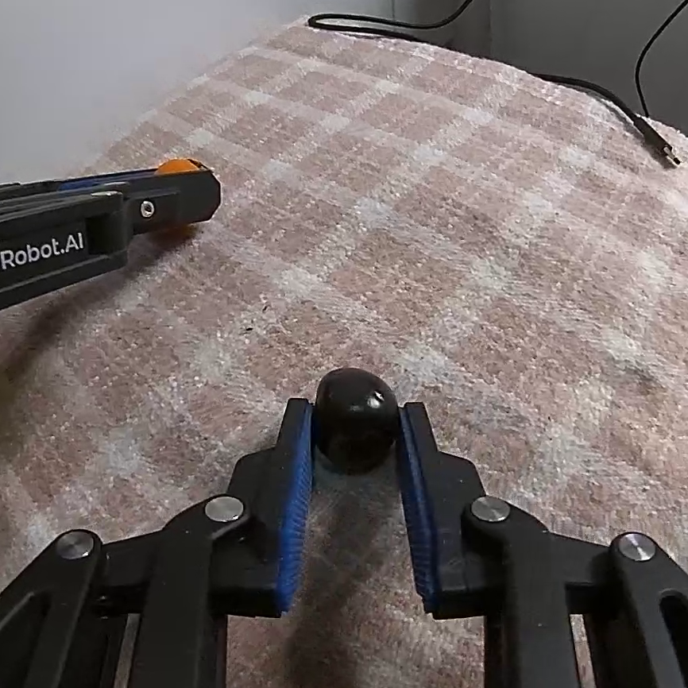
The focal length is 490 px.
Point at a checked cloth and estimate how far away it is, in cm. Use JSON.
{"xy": [506, 268], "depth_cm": 15.5}
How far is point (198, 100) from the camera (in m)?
0.237
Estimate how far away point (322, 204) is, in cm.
18.0
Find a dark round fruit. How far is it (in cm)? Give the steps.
Position in the image: (355, 430)
Edges: (313, 422), (400, 422)
Apparent size = 400 - 313 = 87 px
Actual size: about 2.1 cm
Distance from the camera = focal length * actual size / apparent size = 490 * 2.1 / 87 = 11.8 cm
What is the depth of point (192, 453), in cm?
12.7
